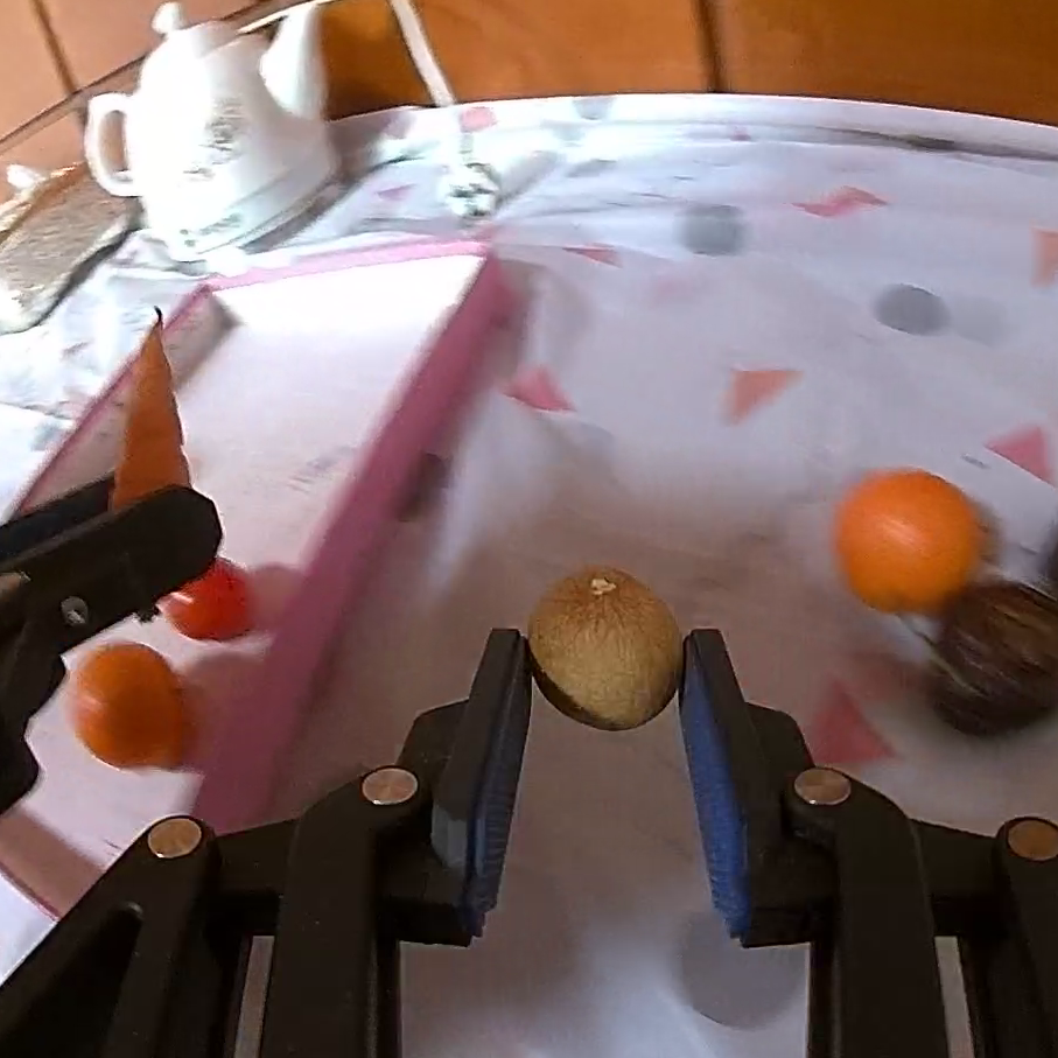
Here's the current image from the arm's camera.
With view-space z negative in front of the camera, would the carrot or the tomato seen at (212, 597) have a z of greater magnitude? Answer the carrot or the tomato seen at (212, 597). the tomato
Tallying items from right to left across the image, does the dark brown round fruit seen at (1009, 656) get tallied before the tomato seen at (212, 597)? yes
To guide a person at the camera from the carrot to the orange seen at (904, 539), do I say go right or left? right
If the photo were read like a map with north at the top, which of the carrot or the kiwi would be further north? the carrot
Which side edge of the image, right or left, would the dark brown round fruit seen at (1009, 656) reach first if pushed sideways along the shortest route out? right
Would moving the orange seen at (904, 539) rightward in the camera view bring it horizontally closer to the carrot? no
